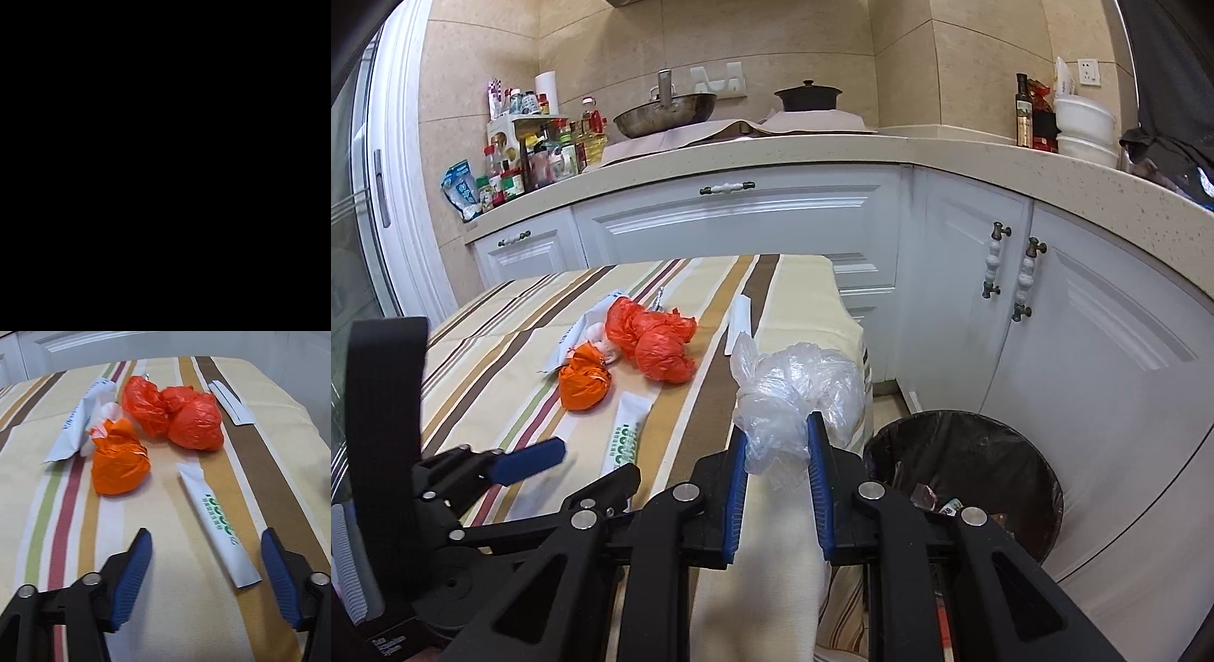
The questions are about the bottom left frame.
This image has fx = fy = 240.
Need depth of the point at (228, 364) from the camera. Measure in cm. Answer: 34.6 cm
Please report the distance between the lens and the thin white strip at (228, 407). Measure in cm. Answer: 22.7 cm
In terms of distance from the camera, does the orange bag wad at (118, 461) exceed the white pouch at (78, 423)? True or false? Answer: false
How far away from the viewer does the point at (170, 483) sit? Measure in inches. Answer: 6.7 in
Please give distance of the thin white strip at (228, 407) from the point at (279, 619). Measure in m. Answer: 0.203 m
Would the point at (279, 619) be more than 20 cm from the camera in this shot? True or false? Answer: false
